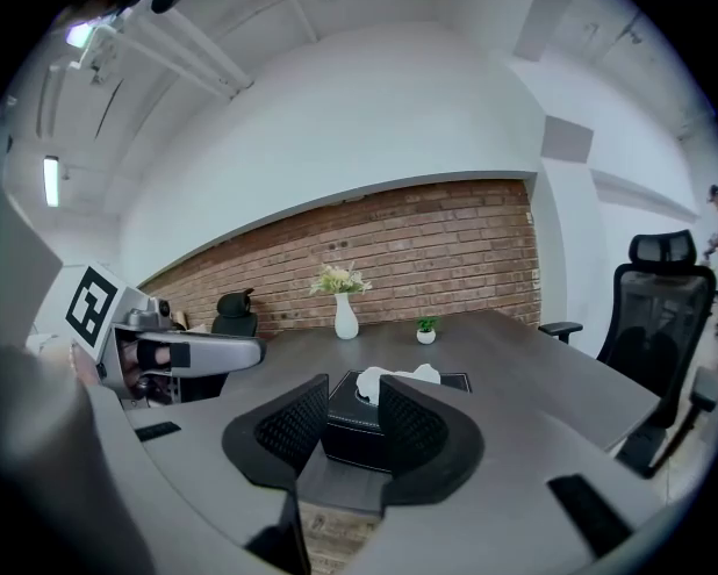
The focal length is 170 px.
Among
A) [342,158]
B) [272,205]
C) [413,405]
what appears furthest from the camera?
[272,205]

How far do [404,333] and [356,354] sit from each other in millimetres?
236

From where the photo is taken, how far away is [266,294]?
1.03m

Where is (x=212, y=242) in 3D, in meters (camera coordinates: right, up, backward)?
(-1.007, 0.315, -0.971)

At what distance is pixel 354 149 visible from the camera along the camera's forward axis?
72.7 cm

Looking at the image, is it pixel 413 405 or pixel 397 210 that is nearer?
pixel 413 405

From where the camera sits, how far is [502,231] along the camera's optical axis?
0.75 m

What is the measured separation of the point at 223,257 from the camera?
108.8 cm

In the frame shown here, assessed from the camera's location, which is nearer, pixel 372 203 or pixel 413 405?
pixel 413 405

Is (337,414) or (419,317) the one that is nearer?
(337,414)

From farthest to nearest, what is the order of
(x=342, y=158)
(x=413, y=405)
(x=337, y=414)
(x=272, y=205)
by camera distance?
(x=272, y=205) → (x=342, y=158) → (x=337, y=414) → (x=413, y=405)

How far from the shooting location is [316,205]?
84.6cm

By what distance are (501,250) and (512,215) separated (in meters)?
0.21

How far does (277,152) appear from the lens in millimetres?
801

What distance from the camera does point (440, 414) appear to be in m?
0.06

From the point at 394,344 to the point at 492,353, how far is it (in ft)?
1.06

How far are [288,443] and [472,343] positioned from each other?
60.5 centimetres

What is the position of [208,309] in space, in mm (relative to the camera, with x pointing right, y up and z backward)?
(-1241, -179, -1173)

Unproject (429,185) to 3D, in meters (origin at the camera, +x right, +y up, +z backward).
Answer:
(0.364, 0.529, -0.800)

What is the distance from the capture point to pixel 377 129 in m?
0.69

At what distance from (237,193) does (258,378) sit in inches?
41.28

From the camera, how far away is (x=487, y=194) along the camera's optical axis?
74.3 cm

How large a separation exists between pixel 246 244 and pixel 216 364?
116.9 cm
